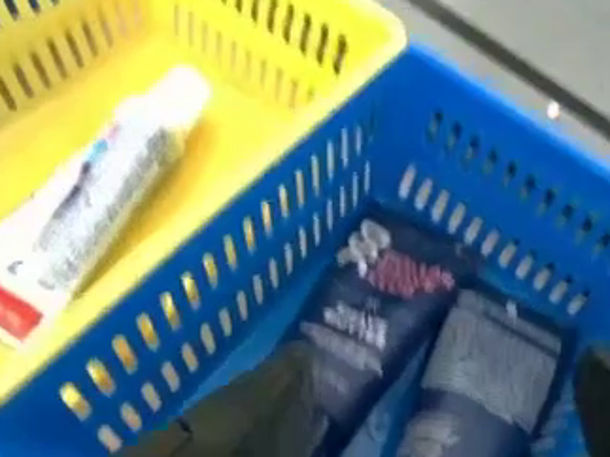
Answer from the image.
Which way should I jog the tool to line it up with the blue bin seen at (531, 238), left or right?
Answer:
right
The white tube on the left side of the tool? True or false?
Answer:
true
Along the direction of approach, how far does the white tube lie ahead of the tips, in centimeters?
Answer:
7.8
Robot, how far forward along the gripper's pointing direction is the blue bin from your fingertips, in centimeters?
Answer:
9.1
